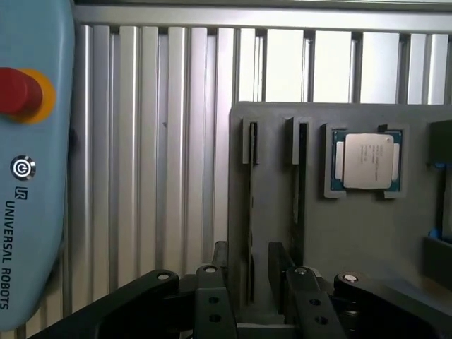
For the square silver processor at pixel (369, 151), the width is 3.8 centimetres.
